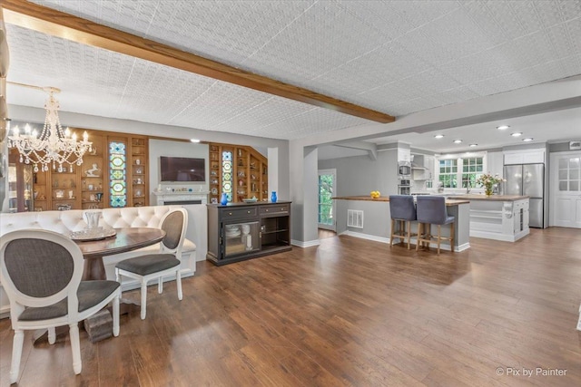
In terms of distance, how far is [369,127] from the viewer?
402 centimetres

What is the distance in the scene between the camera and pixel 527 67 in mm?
2115

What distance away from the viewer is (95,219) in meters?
2.55

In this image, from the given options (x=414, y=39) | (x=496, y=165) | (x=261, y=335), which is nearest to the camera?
(x=414, y=39)

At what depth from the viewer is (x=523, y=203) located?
19.8ft

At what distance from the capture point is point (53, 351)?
6.43 feet

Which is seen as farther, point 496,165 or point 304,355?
point 496,165

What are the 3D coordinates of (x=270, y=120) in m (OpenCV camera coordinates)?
(-0.28, -1.04, 3.81)

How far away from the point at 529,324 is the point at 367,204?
3783mm

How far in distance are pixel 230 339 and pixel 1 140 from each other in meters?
1.85

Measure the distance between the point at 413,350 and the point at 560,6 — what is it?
228 centimetres

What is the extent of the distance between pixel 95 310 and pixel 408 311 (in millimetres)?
2594

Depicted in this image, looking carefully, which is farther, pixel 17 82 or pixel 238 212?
pixel 238 212

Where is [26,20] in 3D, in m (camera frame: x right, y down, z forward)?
(-1.43, -0.94, 1.44)

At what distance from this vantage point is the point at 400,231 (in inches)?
217

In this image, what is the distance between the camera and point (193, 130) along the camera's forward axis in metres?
4.41

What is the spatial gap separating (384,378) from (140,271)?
215cm

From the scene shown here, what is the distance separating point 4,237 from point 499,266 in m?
5.30

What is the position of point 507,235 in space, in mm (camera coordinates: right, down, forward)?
(4423, 850, 5406)

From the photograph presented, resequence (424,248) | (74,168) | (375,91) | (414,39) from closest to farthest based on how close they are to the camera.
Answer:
(414,39)
(375,91)
(424,248)
(74,168)

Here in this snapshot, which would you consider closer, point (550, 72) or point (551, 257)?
point (550, 72)

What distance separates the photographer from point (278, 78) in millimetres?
2367

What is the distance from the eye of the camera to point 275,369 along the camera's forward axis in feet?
5.76
